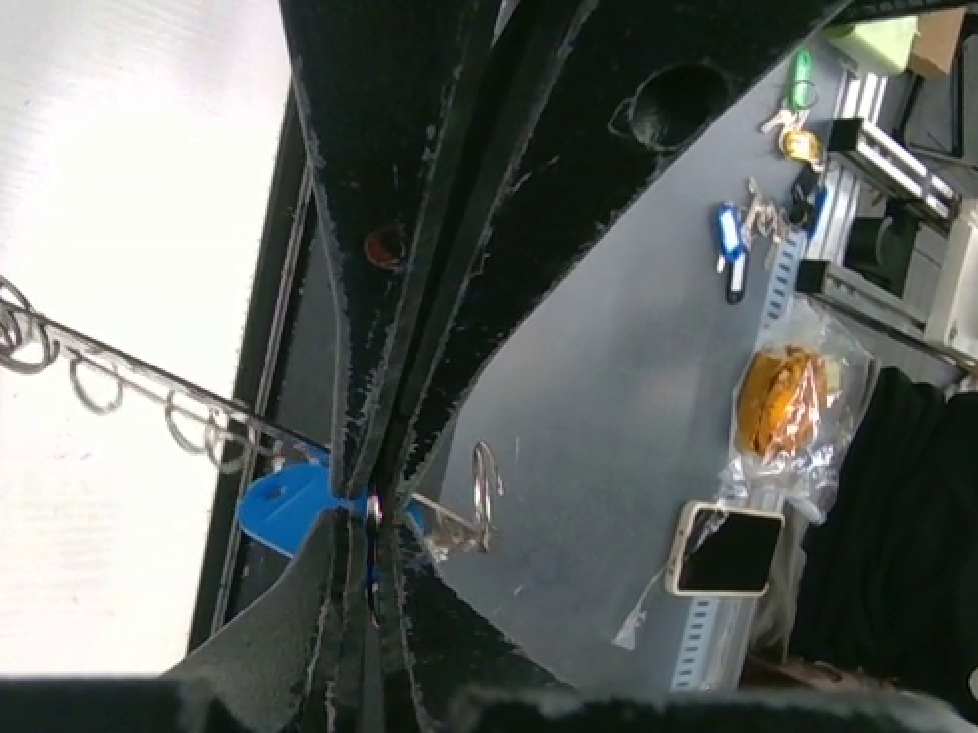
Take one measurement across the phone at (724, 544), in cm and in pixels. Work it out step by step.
Actual span ~ 8.3 cm
Endpoints: (716, 595), (731, 506)
Span in the image = sqrt((731 - 716)**2 + (595 - 506)**2) = 90 px
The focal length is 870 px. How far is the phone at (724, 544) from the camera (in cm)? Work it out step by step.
Depth = focal length * actual span / span in the image = 870 * 8.3 / 90 = 80.2 cm
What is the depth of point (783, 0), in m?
0.067
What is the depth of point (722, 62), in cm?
7.2
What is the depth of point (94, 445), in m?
0.397
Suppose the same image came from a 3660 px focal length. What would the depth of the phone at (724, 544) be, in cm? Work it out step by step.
Depth = focal length * actual span / span in the image = 3660 * 8.3 / 90 = 337.5 cm
